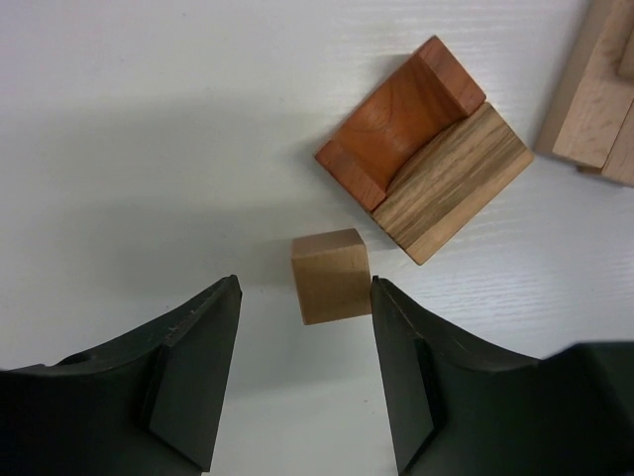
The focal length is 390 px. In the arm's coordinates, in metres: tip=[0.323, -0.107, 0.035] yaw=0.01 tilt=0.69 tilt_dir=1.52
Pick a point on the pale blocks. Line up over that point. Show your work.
Pale blocks: pixel (594, 98)
Where the gripper would land: (303, 282)
Gap right in the picture ≈ 0.120 m
Gap up in the picture ≈ 0.071 m
Picture right, in the arm's axes = (cos(yaw), sin(yaw)) = (cos(0.01), sin(0.01)) = (1.000, 0.010)
Picture up, in the arm's axes = (-sin(yaw), cos(yaw)) = (-0.010, 1.000)
Move = gap right × picture right + gap up × picture up = 0.120 × (1.000, 0.010) + 0.071 × (-0.010, 1.000) = (0.119, 0.072) m
New position = tip + move = (0.323, -0.107) + (0.119, 0.072) = (0.442, -0.035) m
Distance to move = √(0.119² + 0.072²) = 0.139 m
Lined up already (within 0.02 m)? 0.139 ≥ 0.02, so no
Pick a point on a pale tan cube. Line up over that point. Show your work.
Pale tan cube: pixel (331, 276)
Where the gripper would land: (303, 282)
Gap right in the picture ≈ 0.011 m
Gap up in the picture ≈ 0.002 m
Picture right, in the arm's axes = (cos(yaw), sin(yaw)) = (cos(0.01), sin(0.01)) = (1.000, 0.010)
Picture up, in the arm's axes = (-sin(yaw), cos(yaw)) = (-0.010, 1.000)
Move = gap right × picture right + gap up × picture up = 0.011 × (1.000, 0.010) + 0.002 × (-0.010, 1.000) = (0.011, 0.002) m
New position = tip + move = (0.323, -0.107) + (0.011, 0.002) = (0.334, -0.105) m
Distance to move = √(0.011² + 0.002²) = 0.011 m
Lined up already (within 0.02 m)? 0.011 < 0.02, so yes
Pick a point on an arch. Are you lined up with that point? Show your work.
Arch: pixel (402, 124)
Where the gripper would land: (303, 282)
Gap right in the picture ≈ 0.042 m
Gap up in the picture ≈ 0.062 m
Picture right, in the arm's axes = (cos(yaw), sin(yaw)) = (cos(0.01), sin(0.01)) = (1.000, 0.010)
Picture up, in the arm's axes = (-sin(yaw), cos(yaw)) = (-0.010, 1.000)
Move = gap right × picture right + gap up × picture up = 0.042 × (1.000, 0.010) + 0.062 × (-0.010, 1.000) = (0.041, 0.062) m
New position = tip + move = (0.323, -0.107) + (0.041, 0.062) = (0.364, -0.045) m
Distance to move = √(0.041² + 0.062²) = 0.074 m
Lined up (within 0.02 m)? 0.074 ≥ 0.02, so no
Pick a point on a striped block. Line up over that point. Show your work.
Striped block: pixel (456, 183)
Where the gripper would land: (303, 282)
Gap right in the picture ≈ 0.058 m
Gap up in the picture ≈ 0.038 m
Picture right, in the arm's axes = (cos(yaw), sin(yaw)) = (cos(0.01), sin(0.01)) = (1.000, 0.010)
Picture up, in the arm's axes = (-sin(yaw), cos(yaw)) = (-0.010, 1.000)
Move = gap right × picture right + gap up × picture up = 0.058 × (1.000, 0.010) + 0.038 × (-0.010, 1.000) = (0.058, 0.039) m
New position = tip + move = (0.323, -0.107) + (0.058, 0.039) = (0.381, -0.068) m
Distance to move = √(0.058² + 0.039²) = 0.070 m
Lined up already (within 0.02 m)? 0.070 ≥ 0.02, so no
